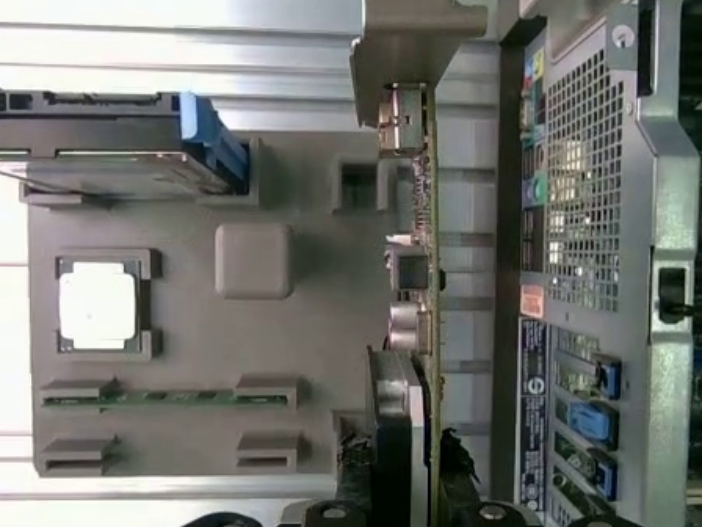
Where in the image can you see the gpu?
(397, 414)

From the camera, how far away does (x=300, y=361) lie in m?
0.379

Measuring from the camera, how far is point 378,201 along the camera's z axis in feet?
1.130

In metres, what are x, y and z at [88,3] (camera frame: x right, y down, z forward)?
(-0.158, -0.156, 0.378)

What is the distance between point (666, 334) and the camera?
0.217 meters

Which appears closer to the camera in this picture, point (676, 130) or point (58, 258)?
point (676, 130)

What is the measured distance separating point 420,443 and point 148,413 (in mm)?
284

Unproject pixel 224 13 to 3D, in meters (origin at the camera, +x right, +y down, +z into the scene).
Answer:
(-0.076, -0.151, 0.379)

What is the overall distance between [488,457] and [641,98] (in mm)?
243

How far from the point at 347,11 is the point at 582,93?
0.164 m

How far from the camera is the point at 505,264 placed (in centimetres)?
36.9

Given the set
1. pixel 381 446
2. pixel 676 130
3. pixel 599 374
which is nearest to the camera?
pixel 381 446

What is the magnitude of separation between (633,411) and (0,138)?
25.2 centimetres

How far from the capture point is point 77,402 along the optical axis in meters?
0.352

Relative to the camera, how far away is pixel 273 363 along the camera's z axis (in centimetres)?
37.8

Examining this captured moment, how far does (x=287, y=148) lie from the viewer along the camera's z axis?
1.231 ft

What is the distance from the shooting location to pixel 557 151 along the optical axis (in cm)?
31.5

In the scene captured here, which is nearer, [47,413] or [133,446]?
[47,413]
